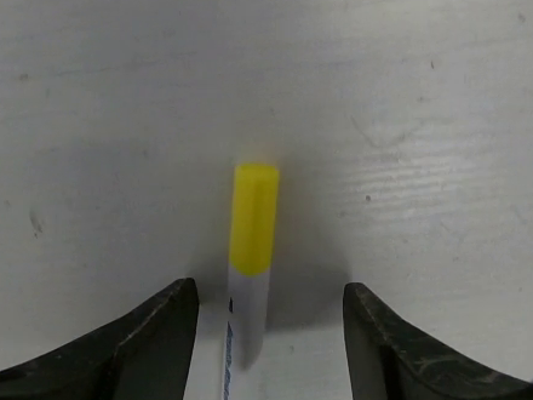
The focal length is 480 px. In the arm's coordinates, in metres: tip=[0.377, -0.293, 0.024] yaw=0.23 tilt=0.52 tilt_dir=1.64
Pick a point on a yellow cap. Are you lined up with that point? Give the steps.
Yellow cap: pixel (254, 220)
Going straight down, the gripper lands at: (268, 290)
Error right in the picture ≈ -0.003 m
Error up in the picture ≈ 0.025 m
Picture right, in the arm's axes = (cos(yaw), sin(yaw)) = (cos(0.23), sin(0.23)) = (0.974, 0.228)
Picture up, in the arm's axes = (-sin(yaw), cos(yaw)) = (-0.228, 0.974)
Move = error right × picture right + error up × picture up = -0.003 × (0.974, 0.228) + 0.025 × (-0.228, 0.974) = (-0.009, 0.024) m
Target = tip + move = (0.377, -0.293) + (-0.009, 0.024) = (0.368, -0.269) m
Distance to move = √((-0.009)² + 0.024²) = 0.026 m
Lined up (within 0.02 m)? 0.026 ≥ 0.02, so no
